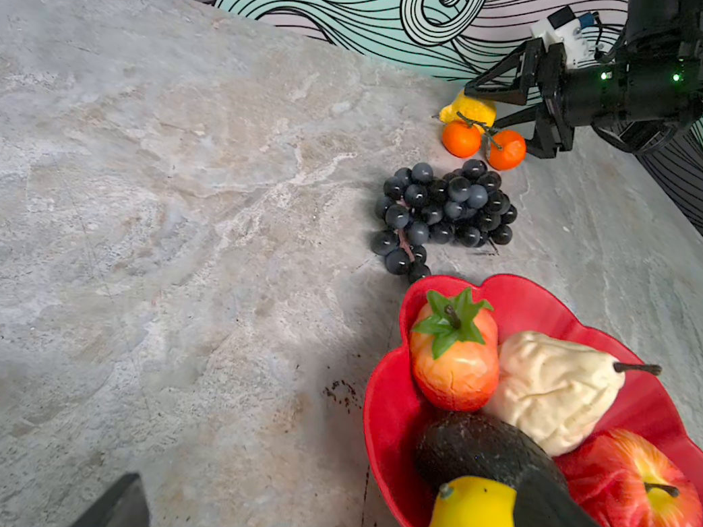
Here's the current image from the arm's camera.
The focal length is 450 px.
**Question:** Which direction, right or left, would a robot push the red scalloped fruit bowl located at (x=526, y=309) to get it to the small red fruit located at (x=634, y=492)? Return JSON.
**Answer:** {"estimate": "right"}

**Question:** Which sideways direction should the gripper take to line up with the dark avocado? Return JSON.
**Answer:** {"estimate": "right"}

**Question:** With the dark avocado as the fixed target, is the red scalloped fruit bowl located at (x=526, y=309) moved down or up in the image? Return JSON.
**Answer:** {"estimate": "down"}

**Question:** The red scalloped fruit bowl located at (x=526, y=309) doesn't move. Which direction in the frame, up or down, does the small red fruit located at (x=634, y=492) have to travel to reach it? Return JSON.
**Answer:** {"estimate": "up"}

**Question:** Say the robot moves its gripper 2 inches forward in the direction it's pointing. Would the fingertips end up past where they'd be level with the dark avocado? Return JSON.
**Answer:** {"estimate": false}

